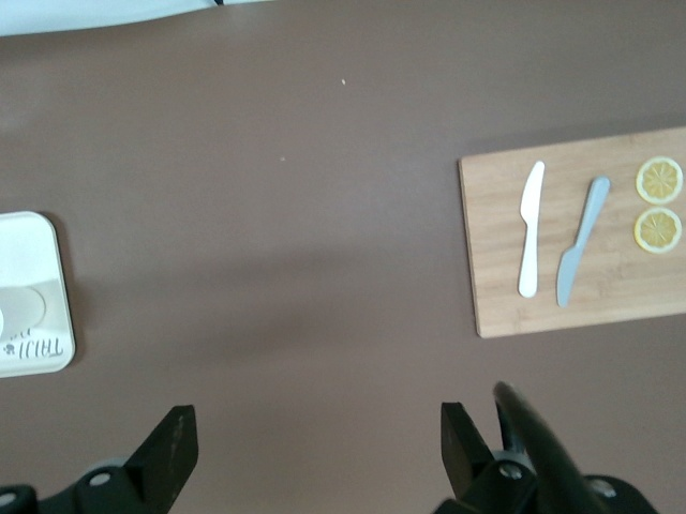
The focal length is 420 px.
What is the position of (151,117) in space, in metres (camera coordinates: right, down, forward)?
(-0.257, -0.188, 0.546)

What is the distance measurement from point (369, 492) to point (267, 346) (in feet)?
0.835

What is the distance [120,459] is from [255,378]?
0.233 metres

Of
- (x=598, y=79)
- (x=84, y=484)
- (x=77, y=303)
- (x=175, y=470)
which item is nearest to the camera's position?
(x=84, y=484)

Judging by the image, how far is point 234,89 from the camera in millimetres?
540

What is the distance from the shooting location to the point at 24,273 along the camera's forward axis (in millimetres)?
563

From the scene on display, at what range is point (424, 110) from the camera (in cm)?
53.8

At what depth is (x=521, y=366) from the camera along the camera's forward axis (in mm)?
565

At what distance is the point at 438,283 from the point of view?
557mm

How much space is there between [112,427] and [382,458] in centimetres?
38.6

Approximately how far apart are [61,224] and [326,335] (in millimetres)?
392

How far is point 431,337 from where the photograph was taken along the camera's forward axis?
22.21 inches

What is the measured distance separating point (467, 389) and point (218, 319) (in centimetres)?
35.6

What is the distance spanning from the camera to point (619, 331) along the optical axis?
0.558 meters

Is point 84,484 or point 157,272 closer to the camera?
point 84,484

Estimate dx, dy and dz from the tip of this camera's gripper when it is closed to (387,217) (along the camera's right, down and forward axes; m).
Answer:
(0.066, -0.114, 0.387)

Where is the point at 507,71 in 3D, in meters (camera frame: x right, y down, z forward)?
(0.209, -0.242, 0.531)

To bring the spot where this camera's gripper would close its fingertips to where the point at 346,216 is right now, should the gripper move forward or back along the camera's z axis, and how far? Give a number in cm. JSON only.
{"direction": "forward", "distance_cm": 38.8}

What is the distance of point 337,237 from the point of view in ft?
1.820

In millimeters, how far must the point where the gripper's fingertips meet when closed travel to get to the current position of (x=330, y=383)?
424

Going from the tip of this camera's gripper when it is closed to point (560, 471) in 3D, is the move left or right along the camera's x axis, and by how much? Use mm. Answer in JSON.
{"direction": "right", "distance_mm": 57}

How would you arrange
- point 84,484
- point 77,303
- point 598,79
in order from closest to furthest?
point 84,484 → point 598,79 → point 77,303

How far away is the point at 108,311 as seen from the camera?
570mm

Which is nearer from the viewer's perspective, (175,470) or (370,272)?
(175,470)

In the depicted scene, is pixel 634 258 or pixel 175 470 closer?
pixel 175 470

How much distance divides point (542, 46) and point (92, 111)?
0.595m

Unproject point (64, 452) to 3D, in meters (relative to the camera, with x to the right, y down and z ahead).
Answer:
(-0.403, 0.279, 0.590)
